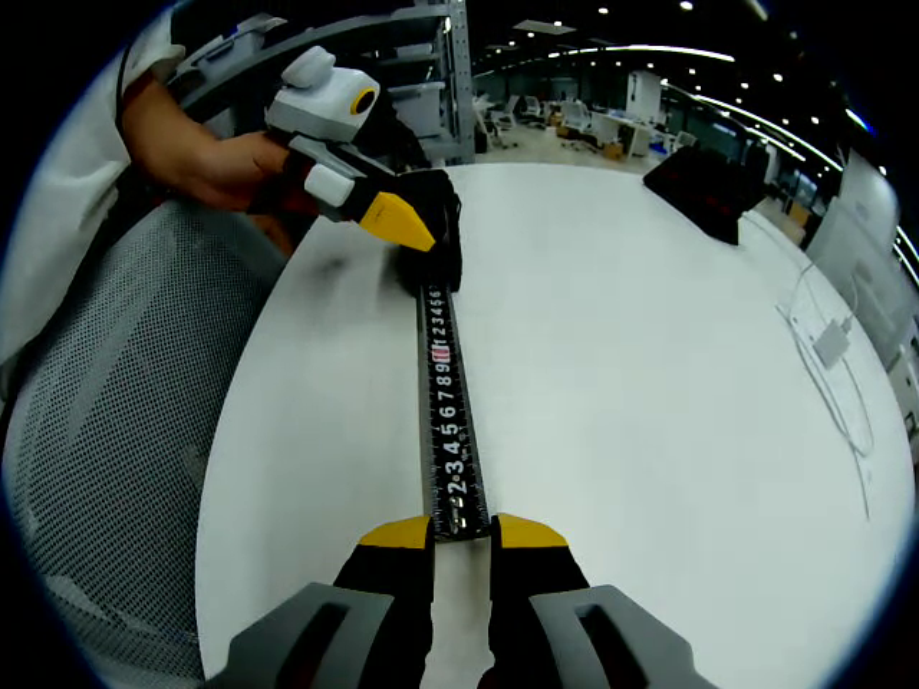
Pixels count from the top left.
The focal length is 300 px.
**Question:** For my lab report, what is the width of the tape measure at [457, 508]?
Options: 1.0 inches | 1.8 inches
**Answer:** 1.0 inches

